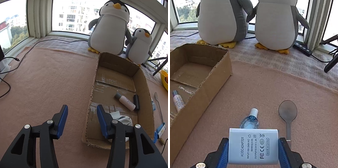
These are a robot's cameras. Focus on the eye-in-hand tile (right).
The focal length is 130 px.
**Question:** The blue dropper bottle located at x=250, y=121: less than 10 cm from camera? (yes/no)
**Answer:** no

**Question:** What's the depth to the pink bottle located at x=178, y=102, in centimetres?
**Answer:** Approximately 22.7 cm.

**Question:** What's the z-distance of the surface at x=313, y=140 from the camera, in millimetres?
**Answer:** 199 mm from the camera.

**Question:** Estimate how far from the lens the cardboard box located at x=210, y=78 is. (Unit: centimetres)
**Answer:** I'd say 22.3 cm.

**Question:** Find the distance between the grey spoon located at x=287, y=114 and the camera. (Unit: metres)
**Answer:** It's roughly 0.234 m from the lens.

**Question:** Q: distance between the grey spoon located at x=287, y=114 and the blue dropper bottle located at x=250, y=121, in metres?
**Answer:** 0.073 m

